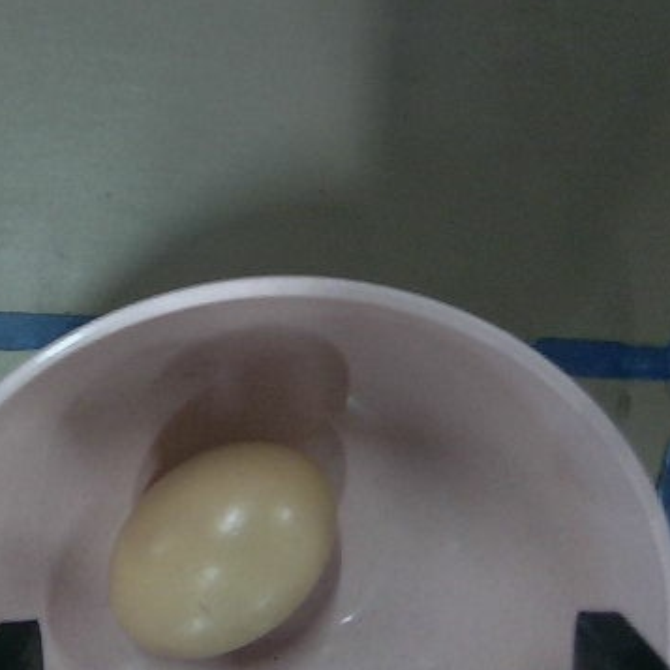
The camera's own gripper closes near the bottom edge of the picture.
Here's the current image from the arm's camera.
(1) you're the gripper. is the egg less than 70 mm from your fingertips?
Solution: yes
